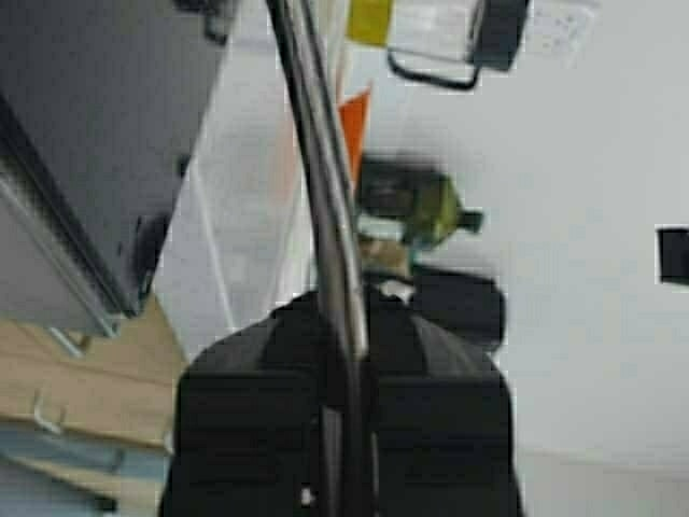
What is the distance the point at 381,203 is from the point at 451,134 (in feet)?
0.55

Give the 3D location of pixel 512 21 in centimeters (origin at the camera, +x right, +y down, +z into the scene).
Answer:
(18.1, -27.5, 76.8)

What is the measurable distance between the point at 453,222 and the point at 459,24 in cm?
53.6

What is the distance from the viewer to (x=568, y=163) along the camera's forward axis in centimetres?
122.9

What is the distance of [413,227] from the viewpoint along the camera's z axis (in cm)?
127.1

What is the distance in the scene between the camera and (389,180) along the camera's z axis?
127.1cm

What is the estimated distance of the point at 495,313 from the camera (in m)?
1.60

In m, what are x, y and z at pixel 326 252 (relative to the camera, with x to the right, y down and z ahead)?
(-0.003, -0.004, 0.128)

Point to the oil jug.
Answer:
[440,26]

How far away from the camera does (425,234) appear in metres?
1.28

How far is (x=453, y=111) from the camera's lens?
117.5 cm

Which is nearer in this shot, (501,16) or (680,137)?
(501,16)

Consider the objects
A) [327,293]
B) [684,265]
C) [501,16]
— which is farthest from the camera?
[501,16]

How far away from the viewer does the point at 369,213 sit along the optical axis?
4.151ft

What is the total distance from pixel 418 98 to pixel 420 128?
71 millimetres

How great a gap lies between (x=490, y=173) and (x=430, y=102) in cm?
19.9

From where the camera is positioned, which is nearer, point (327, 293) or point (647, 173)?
point (327, 293)

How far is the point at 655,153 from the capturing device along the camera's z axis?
1.17m
